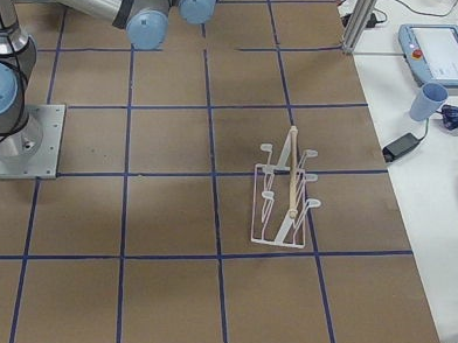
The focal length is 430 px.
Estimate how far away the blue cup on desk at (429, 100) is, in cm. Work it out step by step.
Opposite edges: (420, 118), (438, 81)
Physical size ~ 12.5 cm
Size in the image = sqrt((438 - 420)**2 + (118 - 81)**2) = 41 px
Depth = focal length * physical size / size in the image = 430 * 12.5 / 41 = 131.1 cm
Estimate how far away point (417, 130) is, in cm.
134.1
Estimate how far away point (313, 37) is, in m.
1.446
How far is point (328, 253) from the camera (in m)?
1.059
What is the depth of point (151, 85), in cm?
134.1
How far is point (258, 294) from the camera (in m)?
1.011
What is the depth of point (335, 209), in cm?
112.0
